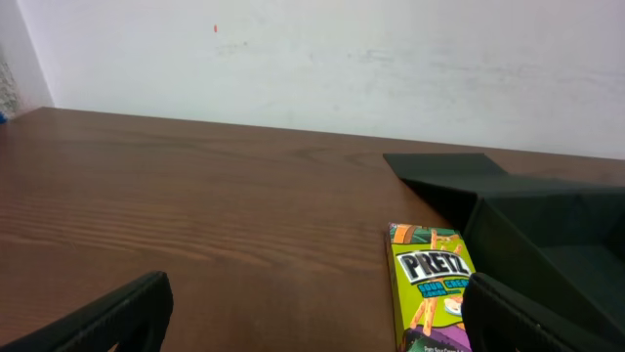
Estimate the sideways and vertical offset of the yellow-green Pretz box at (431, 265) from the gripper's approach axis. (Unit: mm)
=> right by 107 and down by 129
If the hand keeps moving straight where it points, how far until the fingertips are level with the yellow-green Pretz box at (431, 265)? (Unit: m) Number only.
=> 0.155
